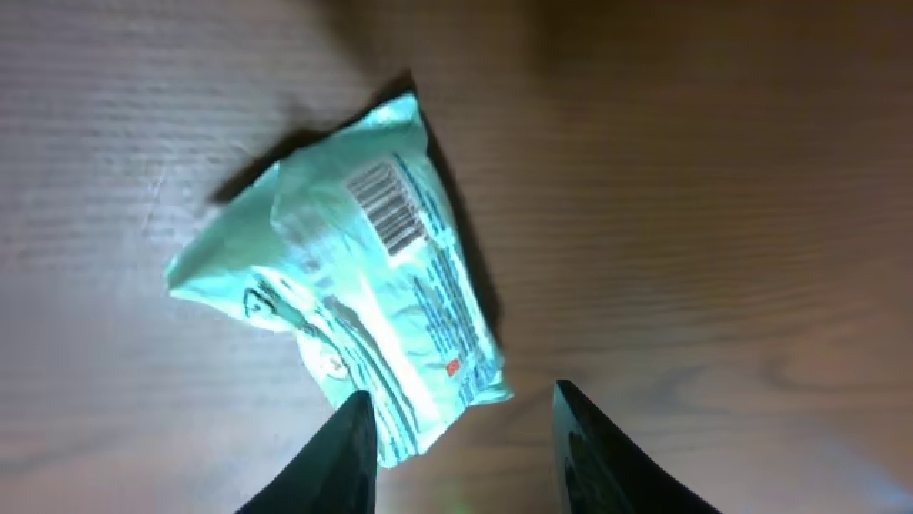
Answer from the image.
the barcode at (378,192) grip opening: 1.4 centimeters
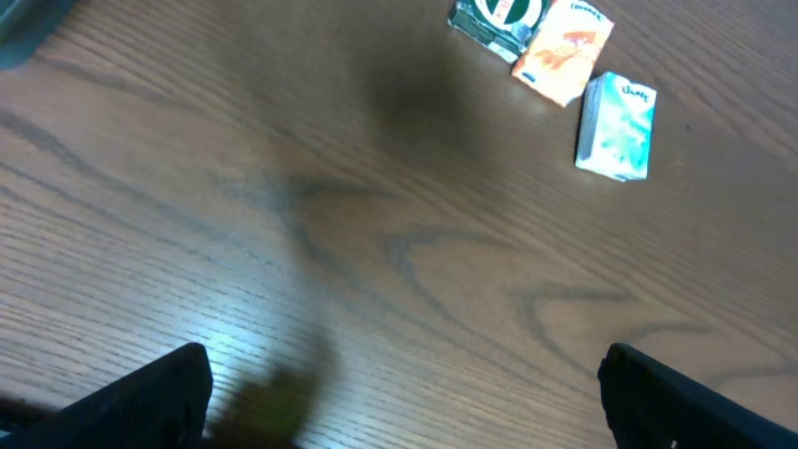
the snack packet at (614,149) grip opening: 5.3 centimeters
